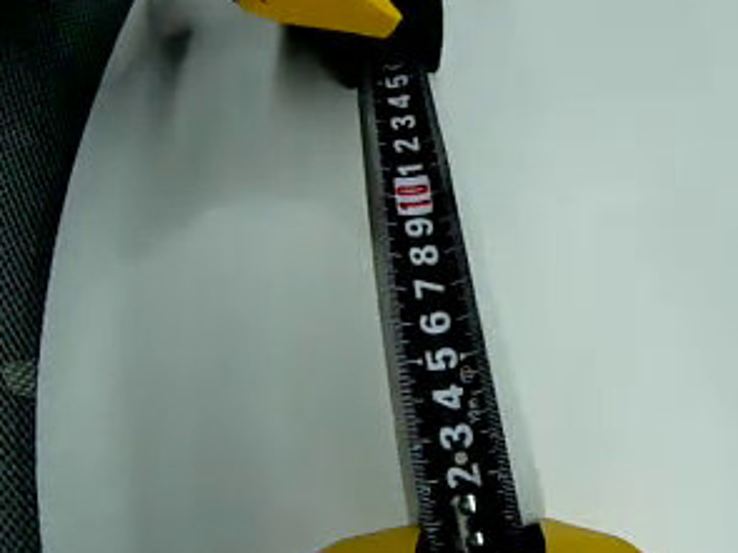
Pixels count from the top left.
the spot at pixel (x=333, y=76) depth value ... 20 cm
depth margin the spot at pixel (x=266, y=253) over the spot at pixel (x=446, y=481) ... 6 cm
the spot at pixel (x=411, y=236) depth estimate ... 15 cm
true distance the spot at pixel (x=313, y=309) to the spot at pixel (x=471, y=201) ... 6 cm
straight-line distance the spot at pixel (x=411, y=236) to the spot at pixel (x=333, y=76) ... 9 cm
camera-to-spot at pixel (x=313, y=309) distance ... 16 cm
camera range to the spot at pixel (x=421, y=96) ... 17 cm
